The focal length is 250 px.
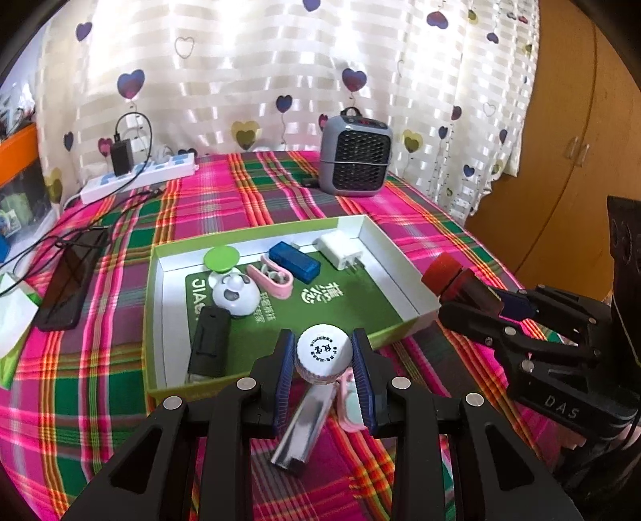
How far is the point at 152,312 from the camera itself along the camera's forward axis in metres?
0.162

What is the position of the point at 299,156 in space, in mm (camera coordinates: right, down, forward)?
(-48, -270, 527)

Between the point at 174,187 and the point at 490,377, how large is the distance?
0.517 metres

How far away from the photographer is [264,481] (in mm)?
112

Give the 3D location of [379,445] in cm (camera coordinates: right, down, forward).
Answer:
(4.2, 12.2, 14.0)

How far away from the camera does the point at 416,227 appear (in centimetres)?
36.1

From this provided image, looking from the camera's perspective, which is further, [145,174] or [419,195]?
[419,195]

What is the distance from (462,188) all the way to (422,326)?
84.9cm

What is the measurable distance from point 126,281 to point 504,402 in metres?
0.402

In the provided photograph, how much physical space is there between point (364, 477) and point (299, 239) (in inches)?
9.16

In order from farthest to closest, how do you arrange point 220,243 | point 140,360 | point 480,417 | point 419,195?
point 419,195, point 220,243, point 140,360, point 480,417

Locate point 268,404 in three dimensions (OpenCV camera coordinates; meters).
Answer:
(-0.017, 0.043, 0.071)

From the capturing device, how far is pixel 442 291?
0.462 feet

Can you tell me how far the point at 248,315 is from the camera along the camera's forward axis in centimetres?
20.2

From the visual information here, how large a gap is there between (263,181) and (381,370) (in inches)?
15.35

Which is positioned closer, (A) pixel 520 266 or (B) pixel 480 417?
(B) pixel 480 417

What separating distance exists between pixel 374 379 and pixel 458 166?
96.5 cm

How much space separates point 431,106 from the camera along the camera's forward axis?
54.8cm

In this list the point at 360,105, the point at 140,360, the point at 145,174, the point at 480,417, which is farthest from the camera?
the point at 360,105

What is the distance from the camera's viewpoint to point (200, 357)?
14.7 centimetres

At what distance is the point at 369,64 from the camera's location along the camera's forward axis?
1.403 feet

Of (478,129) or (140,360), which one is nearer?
(140,360)

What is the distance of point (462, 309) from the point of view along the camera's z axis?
124 millimetres
